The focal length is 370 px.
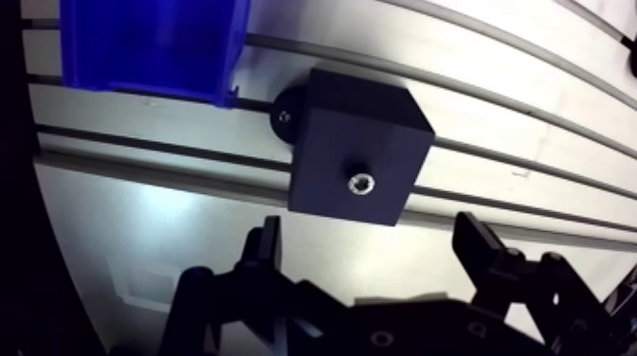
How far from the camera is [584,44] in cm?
22.3

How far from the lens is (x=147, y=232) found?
0.328 m

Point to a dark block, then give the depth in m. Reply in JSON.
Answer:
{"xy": [327, 123], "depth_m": 0.199}

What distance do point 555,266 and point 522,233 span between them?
0.883 feet

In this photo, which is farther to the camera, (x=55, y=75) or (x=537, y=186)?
(x=537, y=186)

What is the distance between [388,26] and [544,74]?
0.464 ft

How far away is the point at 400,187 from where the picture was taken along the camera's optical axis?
0.732 ft

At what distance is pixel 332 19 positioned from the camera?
0.749 feet

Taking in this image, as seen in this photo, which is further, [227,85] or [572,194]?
[572,194]

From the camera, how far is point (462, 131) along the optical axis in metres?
0.276

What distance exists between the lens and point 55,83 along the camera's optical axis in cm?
25.0

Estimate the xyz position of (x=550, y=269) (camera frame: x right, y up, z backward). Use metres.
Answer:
(0.093, -0.033, -0.112)

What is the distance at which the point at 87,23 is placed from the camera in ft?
0.558

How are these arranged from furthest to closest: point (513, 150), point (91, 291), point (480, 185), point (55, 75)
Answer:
point (91, 291) → point (480, 185) → point (513, 150) → point (55, 75)

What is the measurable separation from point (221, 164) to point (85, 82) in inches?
5.31

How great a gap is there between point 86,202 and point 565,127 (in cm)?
46.2

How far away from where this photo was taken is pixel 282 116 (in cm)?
25.8

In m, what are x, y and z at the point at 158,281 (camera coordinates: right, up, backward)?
(-0.163, -0.112, -0.373)
